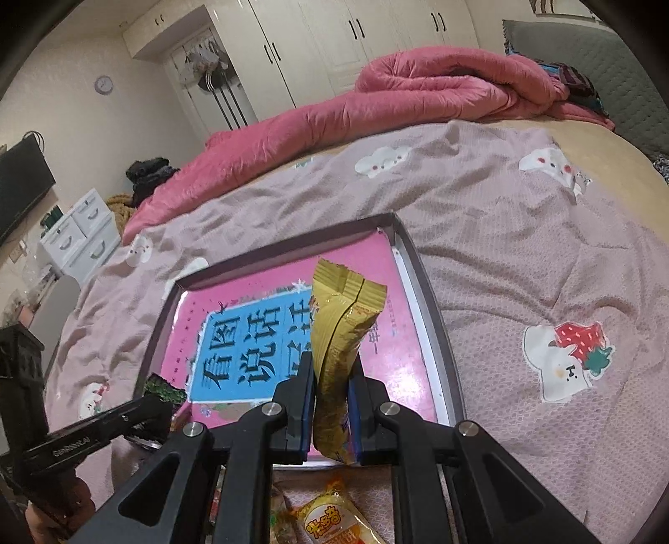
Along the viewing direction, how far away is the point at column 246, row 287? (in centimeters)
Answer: roughly 29.7 centimeters
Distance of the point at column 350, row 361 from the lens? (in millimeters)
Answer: roughly 99 millimeters
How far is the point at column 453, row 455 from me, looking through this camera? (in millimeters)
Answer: roughly 62 millimeters
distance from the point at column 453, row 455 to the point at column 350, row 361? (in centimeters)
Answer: roughly 5.4 centimeters
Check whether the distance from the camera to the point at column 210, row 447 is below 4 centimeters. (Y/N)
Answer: N
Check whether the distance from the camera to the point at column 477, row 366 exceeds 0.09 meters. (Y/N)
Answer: Y
